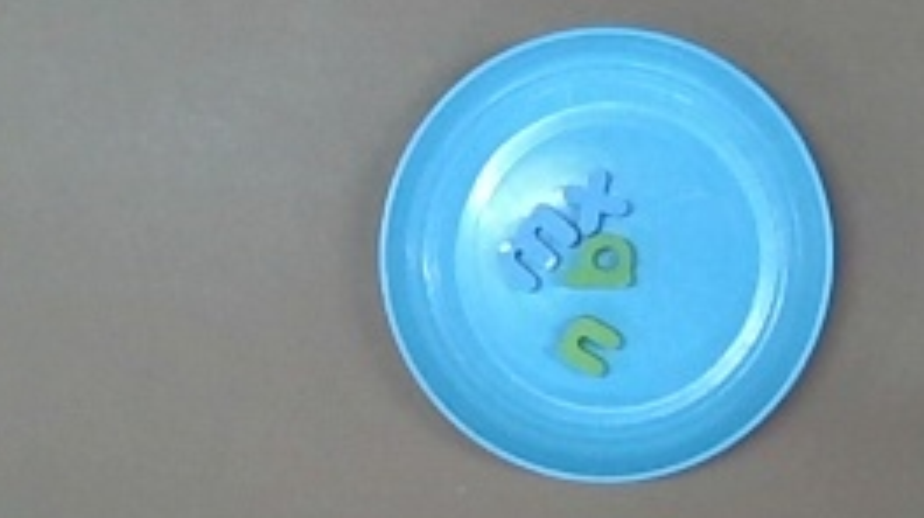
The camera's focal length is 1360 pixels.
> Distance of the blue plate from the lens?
I'd estimate 60.6 cm.
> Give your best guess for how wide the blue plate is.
Close to 20.0 cm.
